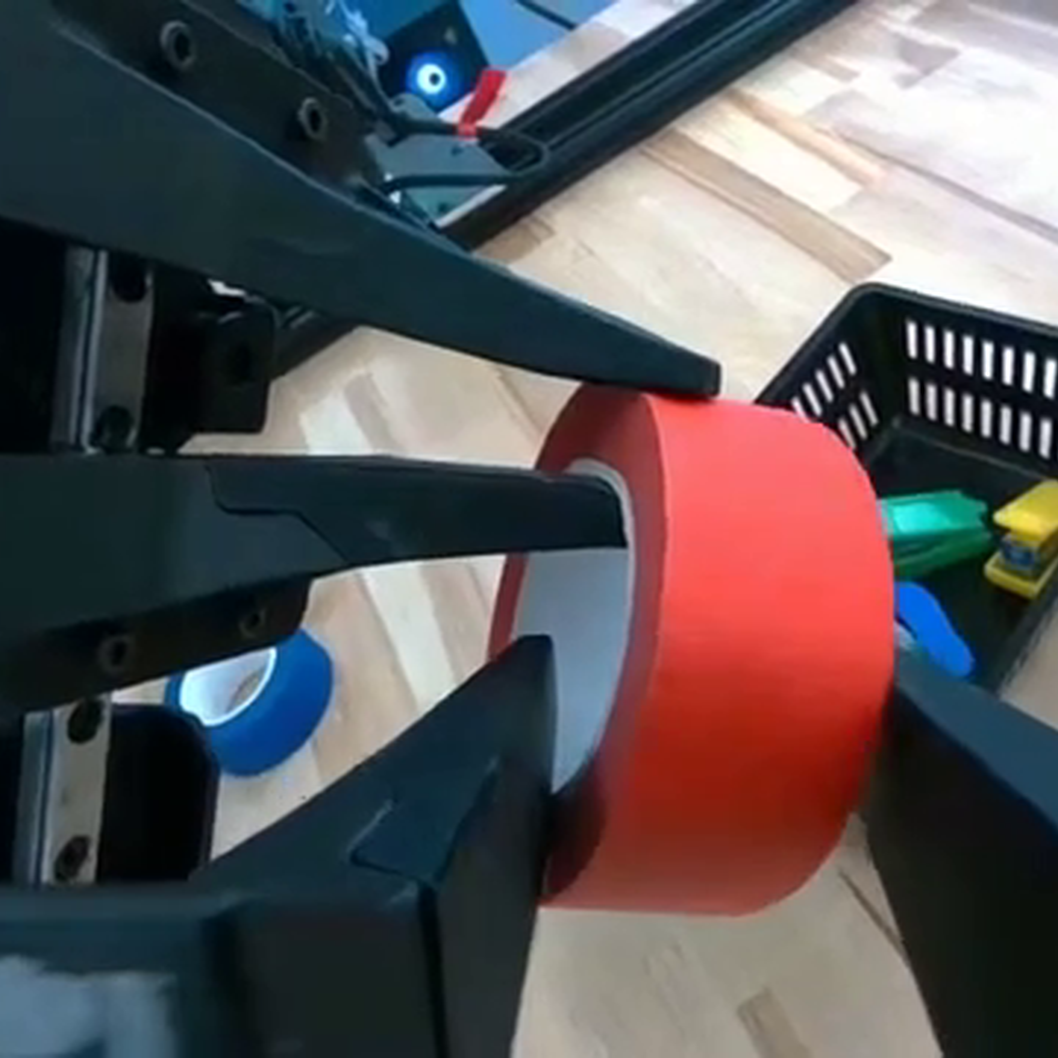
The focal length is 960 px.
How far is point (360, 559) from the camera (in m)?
0.10
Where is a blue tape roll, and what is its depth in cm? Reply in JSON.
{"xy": [254, 695], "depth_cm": 34.8}
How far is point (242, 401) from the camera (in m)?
0.15
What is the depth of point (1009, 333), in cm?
29.4
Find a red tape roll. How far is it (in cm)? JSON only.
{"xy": [715, 627], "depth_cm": 8.6}
